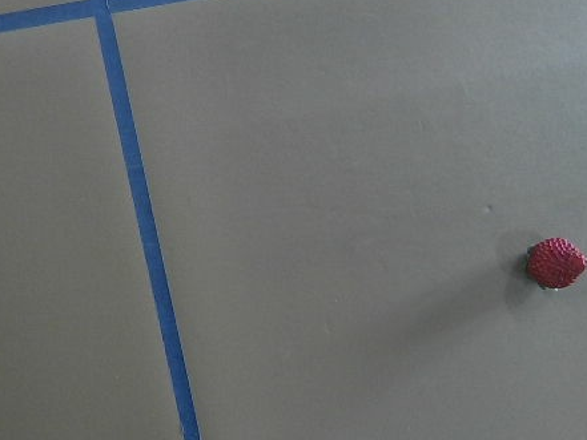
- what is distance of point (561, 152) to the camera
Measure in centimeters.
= 38.9
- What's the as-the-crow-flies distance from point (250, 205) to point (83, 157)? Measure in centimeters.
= 9.9
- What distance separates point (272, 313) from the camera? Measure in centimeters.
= 36.4
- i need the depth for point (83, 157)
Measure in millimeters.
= 348
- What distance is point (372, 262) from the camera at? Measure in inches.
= 14.7
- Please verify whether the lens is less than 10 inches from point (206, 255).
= No.
